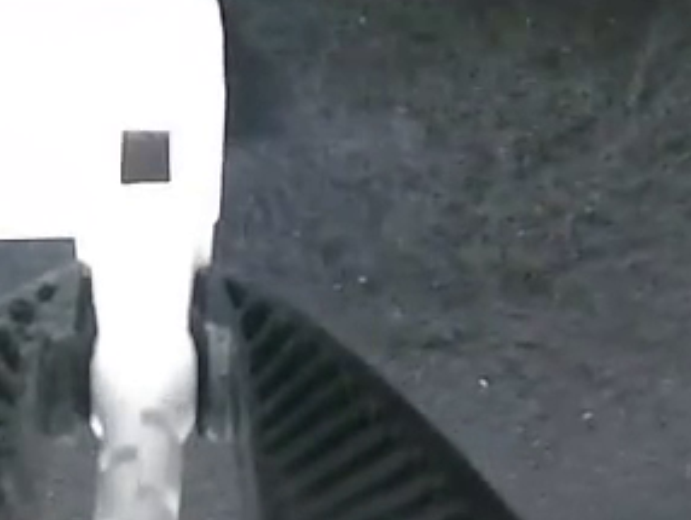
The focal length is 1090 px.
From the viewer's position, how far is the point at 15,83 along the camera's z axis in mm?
125

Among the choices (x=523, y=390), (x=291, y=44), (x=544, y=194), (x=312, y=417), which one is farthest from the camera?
(x=523, y=390)

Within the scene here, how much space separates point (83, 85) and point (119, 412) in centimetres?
3.8

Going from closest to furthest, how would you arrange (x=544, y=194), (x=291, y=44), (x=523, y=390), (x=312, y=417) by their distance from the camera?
1. (x=312, y=417)
2. (x=291, y=44)
3. (x=544, y=194)
4. (x=523, y=390)

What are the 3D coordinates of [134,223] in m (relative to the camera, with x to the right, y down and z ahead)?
(-0.024, -0.004, 0.125)

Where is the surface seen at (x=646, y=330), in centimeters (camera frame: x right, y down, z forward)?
(4.9, 1.1, 19.3)

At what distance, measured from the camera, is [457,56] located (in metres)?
0.144

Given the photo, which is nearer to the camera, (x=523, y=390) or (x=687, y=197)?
(x=687, y=197)

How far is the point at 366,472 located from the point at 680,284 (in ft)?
0.326

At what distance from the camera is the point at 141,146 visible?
125 millimetres

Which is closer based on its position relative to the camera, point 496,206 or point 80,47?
point 80,47

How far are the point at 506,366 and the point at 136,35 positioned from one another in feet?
0.334

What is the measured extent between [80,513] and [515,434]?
0.300 ft

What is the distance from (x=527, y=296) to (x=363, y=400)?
0.080 metres

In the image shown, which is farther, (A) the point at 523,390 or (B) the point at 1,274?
(A) the point at 523,390

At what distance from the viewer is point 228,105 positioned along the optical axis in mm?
147

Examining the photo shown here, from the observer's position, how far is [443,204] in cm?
16.6

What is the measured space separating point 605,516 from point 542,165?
0.357ft

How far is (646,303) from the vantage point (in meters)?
0.188

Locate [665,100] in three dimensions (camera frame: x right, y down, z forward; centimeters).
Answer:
(4.3, -2.2, 15.3)

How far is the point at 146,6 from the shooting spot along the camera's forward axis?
12.7 centimetres

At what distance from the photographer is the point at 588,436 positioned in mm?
219

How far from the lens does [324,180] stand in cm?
16.0
